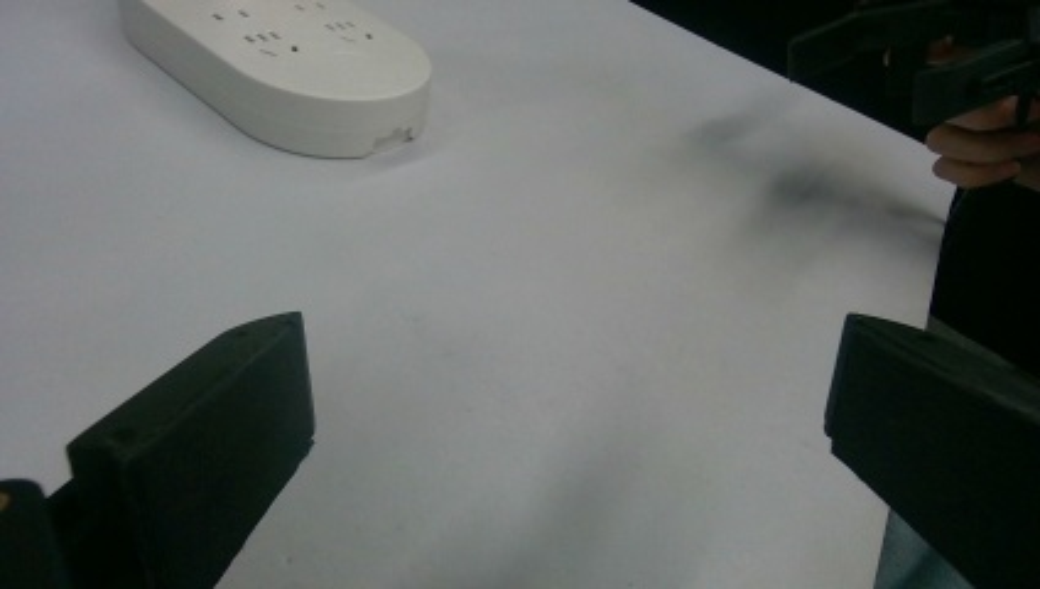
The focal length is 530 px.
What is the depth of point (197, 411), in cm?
6.2
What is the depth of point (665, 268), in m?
0.257
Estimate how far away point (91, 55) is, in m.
0.252
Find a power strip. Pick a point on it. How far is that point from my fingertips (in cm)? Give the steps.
Where the fingertips would meet: at (565, 330), depth ≈ 11.4 cm
Power strip: at (307, 72), depth ≈ 23.2 cm
Ahead = object depth - fingertip depth = 23.2 - 11.4 = 11.8 cm
Right of the fingertips ≈ -10.3 cm
Down from the fingertips ≈ -10.5 cm
Straight-line distance = √(ahead² + right² + down²) = √(11.8² + (-10.3)² + (-10.5)²) = 18.9 cm
